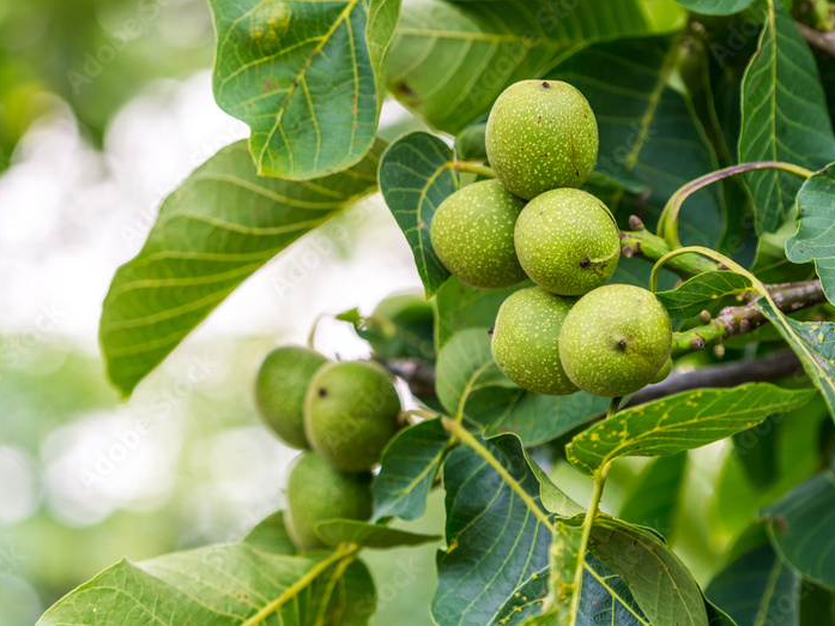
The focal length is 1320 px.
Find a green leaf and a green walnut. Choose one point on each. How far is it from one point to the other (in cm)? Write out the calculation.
Green leaf: pixel (509, 42), depth ≈ 58.3 cm
Green walnut: pixel (540, 137), depth ≈ 45.2 cm
Difference in the image plane ≈ 5.1 cm
Depth difference = 58.3 - 45.2 = 13.1 cm
Distance = sqrt(difference in the image plane^2 + depth difference^2) = sqrt(5.1^2 + 13.1^2) = 14.1 cm
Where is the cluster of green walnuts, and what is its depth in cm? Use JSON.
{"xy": [552, 252], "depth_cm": 44.1}
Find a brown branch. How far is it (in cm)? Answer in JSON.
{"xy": [788, 362], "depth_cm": 56.6}
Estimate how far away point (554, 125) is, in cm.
45.3
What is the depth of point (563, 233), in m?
0.44
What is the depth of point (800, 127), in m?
0.50
